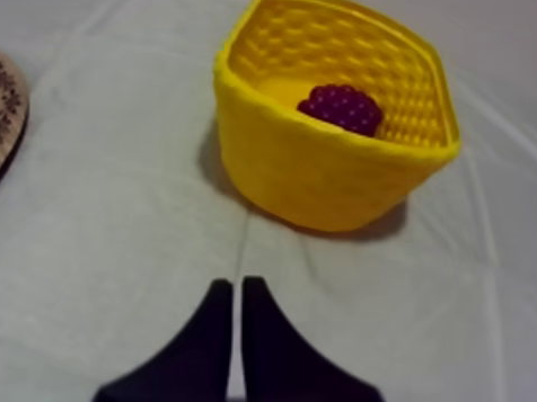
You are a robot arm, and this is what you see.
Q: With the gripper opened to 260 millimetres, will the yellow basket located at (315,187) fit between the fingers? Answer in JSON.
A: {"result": true}
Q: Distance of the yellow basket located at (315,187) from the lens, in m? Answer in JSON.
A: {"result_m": 0.288}
